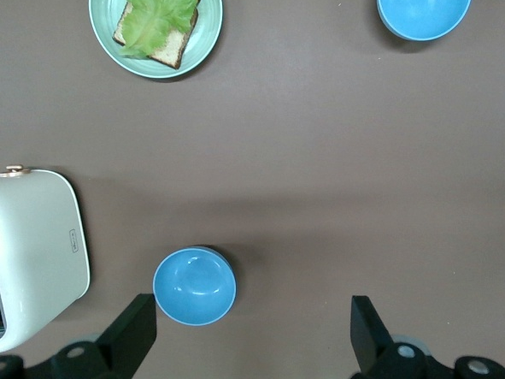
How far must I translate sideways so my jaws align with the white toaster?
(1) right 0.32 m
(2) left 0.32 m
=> 2
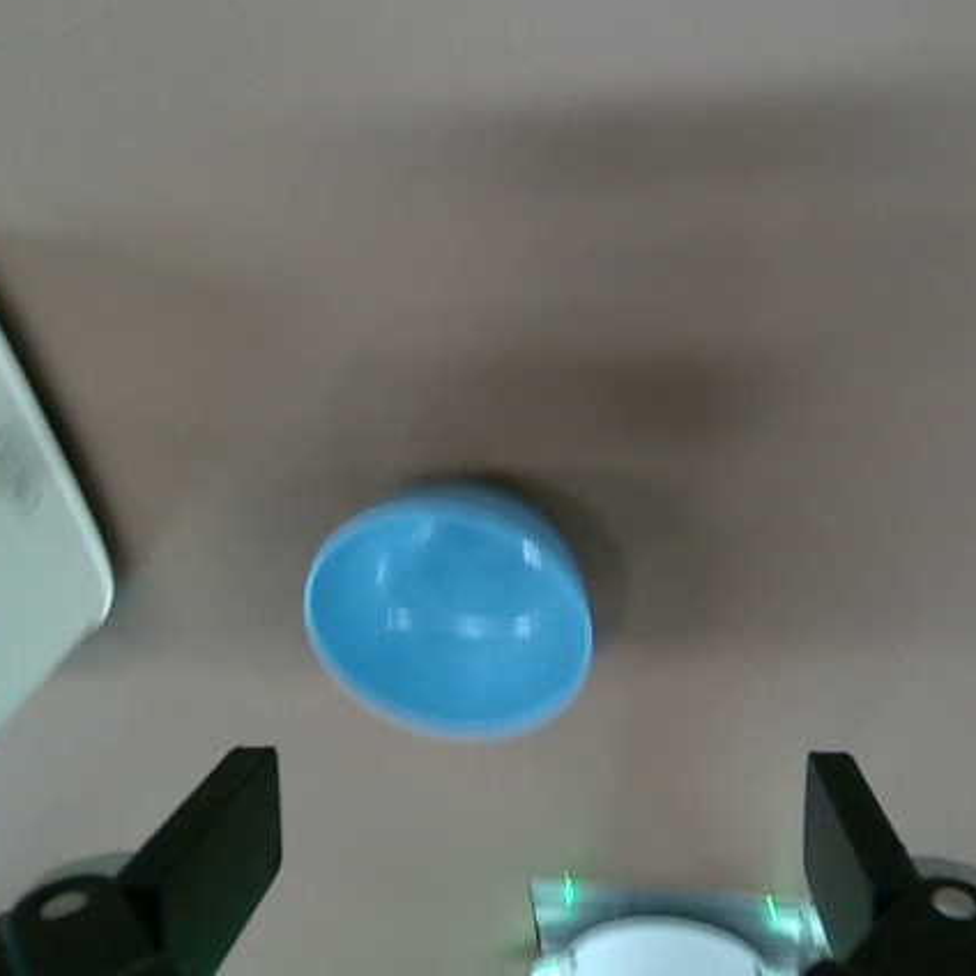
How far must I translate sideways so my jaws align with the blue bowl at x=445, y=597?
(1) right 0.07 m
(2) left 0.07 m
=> 2
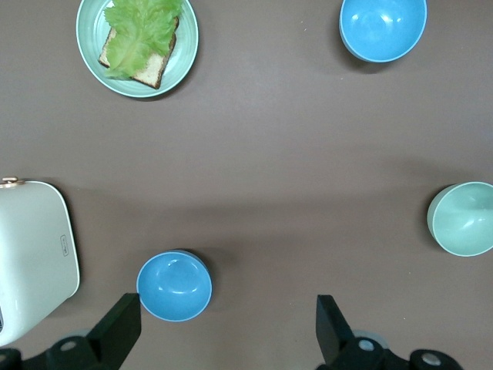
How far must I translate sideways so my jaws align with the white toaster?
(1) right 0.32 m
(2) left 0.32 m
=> 2
